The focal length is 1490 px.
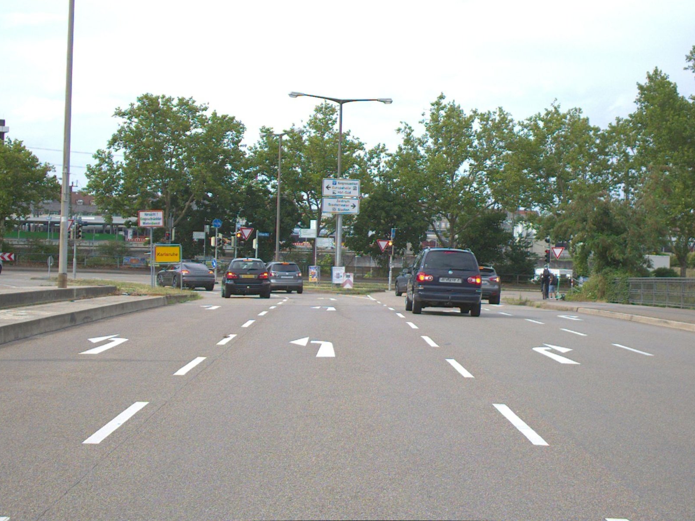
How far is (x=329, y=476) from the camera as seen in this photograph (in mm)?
9590

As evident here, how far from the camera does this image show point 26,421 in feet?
40.4

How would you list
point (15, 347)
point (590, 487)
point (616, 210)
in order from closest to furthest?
point (590, 487) < point (15, 347) < point (616, 210)

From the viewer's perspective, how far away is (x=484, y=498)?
9.01m

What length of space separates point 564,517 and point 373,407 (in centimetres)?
532

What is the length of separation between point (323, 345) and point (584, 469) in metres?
12.0

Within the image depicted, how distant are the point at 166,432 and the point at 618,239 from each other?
5556cm

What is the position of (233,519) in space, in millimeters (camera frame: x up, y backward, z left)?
(-1406, -8146, 620)

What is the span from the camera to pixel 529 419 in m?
13.0

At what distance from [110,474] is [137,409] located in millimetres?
3675

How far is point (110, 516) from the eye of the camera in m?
8.17

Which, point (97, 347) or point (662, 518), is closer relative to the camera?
point (662, 518)

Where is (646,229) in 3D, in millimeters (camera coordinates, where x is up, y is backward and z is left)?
(1356, -65409, -13145)

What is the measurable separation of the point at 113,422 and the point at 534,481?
4.15 metres

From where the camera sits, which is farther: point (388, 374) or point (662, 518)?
point (388, 374)

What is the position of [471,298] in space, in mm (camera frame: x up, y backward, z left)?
(-965, -37679, -3149)

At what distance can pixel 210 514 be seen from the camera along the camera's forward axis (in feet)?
26.8

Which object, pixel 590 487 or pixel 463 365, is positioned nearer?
pixel 590 487

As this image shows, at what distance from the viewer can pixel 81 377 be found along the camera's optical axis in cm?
1618

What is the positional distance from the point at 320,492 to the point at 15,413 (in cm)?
470

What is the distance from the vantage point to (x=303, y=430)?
11.9 m

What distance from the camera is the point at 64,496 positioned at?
872cm

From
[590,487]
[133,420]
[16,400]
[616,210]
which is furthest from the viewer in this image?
[616,210]
